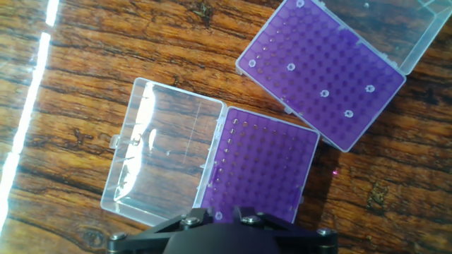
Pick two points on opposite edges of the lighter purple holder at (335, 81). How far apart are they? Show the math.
Real size ≈ 12.1 cm
Edge pixels: (264, 25), (377, 117)
Size in pixels = √((377 − 264)² + (117 − 25)²) = 146 px
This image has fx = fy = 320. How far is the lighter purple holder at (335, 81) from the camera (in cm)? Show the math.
Depth = focal length × real size / size in pixels = 320 × 12.1 / 146 = 26.5 cm
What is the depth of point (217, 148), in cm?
27.0
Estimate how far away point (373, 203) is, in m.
0.319
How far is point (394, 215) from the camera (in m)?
0.320
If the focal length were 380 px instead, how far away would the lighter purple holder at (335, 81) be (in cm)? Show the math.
Depth = focal length × real size / size in pixels = 380 × 12.1 / 146 = 31.5 cm
